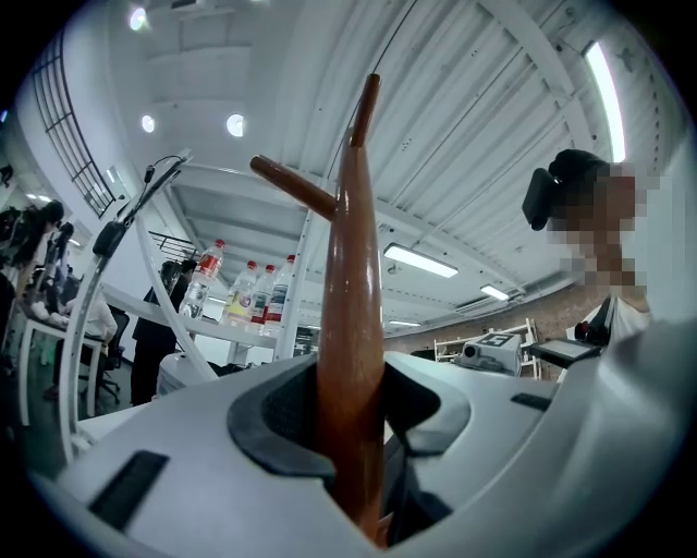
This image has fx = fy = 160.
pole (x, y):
x=351, y=360
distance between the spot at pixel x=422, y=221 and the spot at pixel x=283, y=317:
76.8 inches
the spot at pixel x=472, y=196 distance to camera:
55.9 inches
